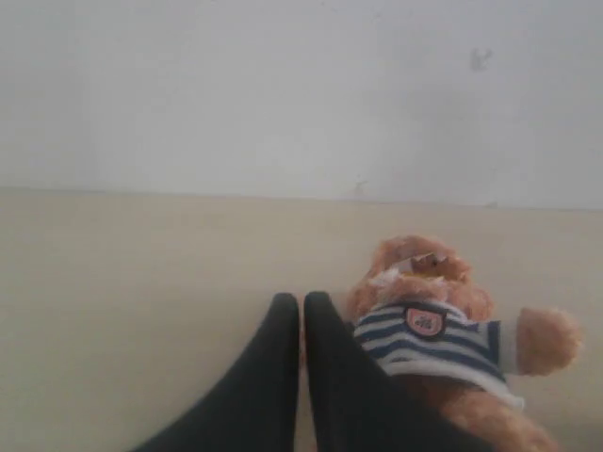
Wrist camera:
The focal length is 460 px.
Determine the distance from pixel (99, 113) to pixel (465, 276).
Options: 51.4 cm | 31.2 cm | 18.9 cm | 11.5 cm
51.4 cm
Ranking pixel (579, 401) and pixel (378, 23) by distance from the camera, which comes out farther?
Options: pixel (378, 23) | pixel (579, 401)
pixel (378, 23)
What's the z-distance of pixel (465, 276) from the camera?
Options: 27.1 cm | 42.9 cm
42.9 cm
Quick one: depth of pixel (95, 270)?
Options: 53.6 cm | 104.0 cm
53.6 cm
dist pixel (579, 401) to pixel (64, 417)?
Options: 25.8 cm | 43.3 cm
43.3 cm
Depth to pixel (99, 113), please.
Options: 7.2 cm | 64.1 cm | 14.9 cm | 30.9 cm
64.1 cm
